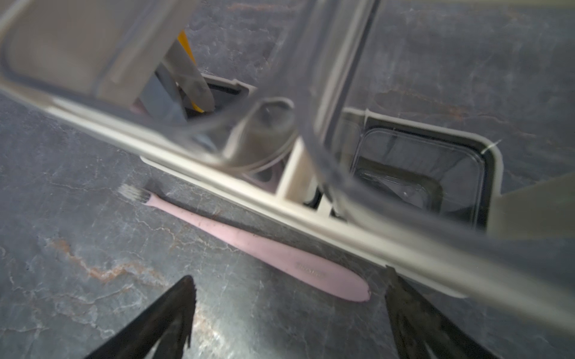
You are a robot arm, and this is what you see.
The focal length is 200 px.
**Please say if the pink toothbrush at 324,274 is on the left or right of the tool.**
Right, judging by the image.

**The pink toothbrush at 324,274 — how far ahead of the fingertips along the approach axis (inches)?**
Around 0.6 inches to go.

